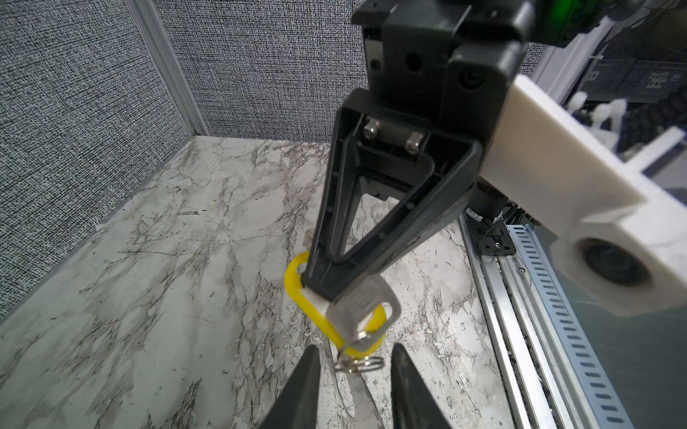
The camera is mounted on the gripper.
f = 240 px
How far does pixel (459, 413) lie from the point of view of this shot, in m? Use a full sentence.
Pixel (459, 413) appears at a camera distance of 0.284 m.
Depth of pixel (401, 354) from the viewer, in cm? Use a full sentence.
The depth of pixel (401, 354) is 8.7 cm.
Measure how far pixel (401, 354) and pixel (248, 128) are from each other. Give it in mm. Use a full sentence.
A string stretched from pixel (401, 354) to pixel (248, 128) would measure 813 mm.
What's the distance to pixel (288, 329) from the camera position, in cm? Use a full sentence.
The camera sees pixel (288, 329) at a depth of 34.6 cm.
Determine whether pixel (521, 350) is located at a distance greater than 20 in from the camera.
No
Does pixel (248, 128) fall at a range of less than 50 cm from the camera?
No
